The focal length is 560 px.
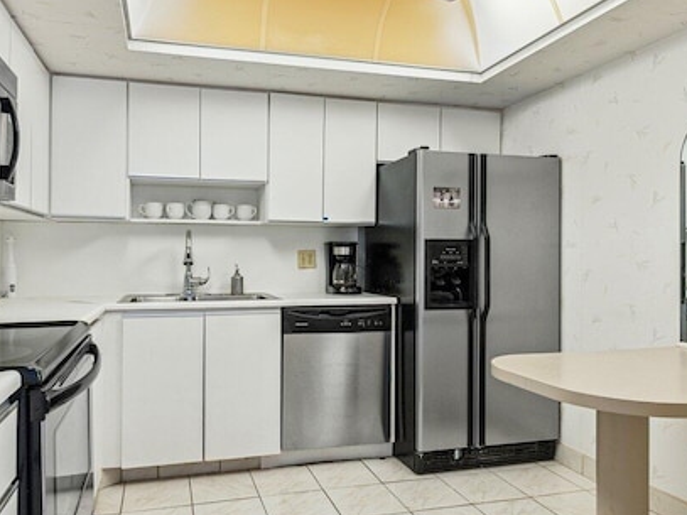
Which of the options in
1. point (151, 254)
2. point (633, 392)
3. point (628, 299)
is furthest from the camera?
point (151, 254)

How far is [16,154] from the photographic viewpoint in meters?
1.75

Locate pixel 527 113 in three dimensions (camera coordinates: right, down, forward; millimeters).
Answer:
(1150, -903, 3634)

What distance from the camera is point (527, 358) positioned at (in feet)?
6.86

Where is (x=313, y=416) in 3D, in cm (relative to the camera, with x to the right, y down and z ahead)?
(-17, 88, 310)

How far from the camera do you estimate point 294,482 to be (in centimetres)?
290

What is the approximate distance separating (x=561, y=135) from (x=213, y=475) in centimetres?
274

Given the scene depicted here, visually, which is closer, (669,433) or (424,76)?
(669,433)

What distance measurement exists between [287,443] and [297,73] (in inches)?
79.5

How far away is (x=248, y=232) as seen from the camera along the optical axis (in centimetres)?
358

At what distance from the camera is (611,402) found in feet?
5.22

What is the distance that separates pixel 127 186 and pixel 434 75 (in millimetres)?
1838

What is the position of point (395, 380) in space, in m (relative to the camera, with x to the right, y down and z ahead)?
(0.29, 0.71, 3.25)

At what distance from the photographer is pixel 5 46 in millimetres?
2117

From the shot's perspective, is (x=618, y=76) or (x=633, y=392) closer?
(x=633, y=392)

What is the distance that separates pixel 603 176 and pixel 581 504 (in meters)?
1.65

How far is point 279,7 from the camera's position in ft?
9.69

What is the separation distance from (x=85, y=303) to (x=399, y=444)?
1.89 meters

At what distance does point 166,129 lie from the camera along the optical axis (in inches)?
124

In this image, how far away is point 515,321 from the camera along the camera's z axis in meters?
3.26

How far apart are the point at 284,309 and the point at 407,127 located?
1.45m

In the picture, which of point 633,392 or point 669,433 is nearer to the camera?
point 633,392

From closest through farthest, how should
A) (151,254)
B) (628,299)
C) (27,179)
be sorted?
1. (27,179)
2. (628,299)
3. (151,254)
